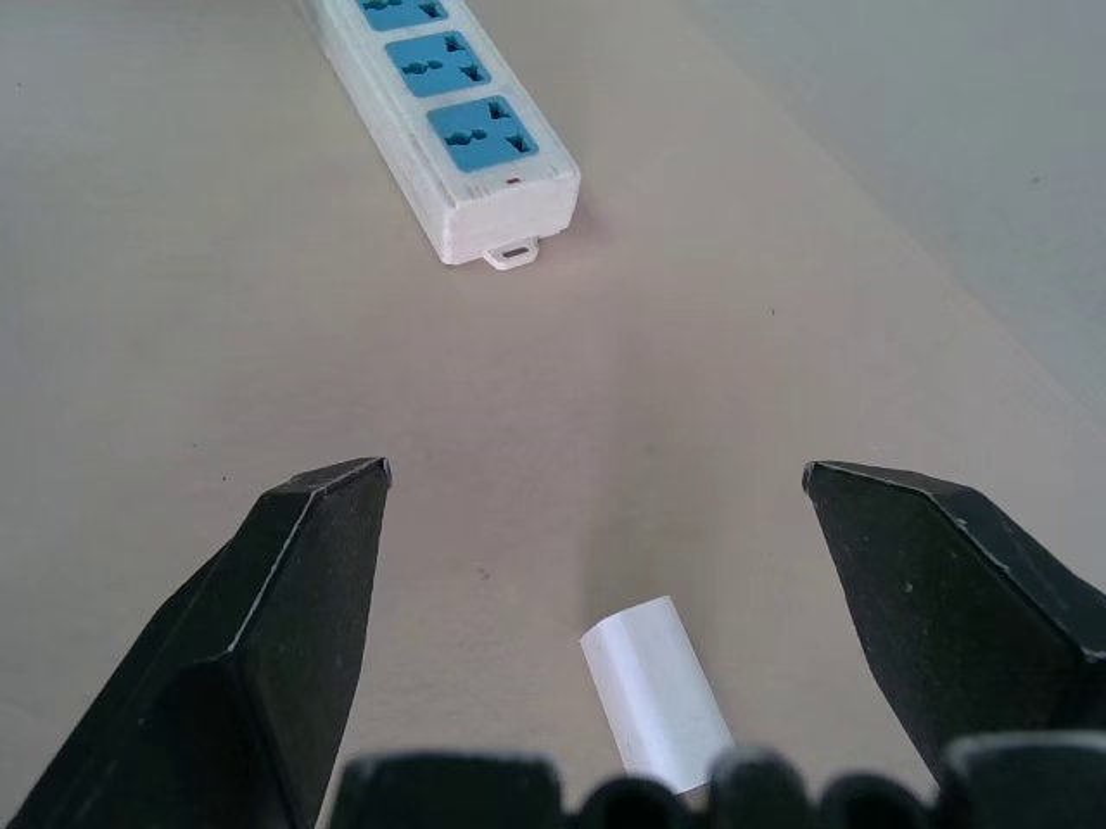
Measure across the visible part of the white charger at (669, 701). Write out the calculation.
Physical size ≈ 2.9 cm
Opposite edges: (610, 728), (708, 685)
Size in the image = √((708 − 610)² + (728 − 685)²) = 107 px
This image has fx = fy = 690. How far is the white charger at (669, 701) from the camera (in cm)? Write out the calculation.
Depth = focal length × physical size ÷ size in the image = 690 × 2.9 ÷ 107 = 18.7 cm
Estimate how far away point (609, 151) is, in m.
0.306
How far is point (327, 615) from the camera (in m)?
0.076
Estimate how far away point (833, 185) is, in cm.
32.4
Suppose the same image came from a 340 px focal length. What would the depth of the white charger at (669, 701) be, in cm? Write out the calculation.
Depth = focal length × physical size ÷ size in the image = 340 × 2.9 ÷ 107 = 9.2 cm
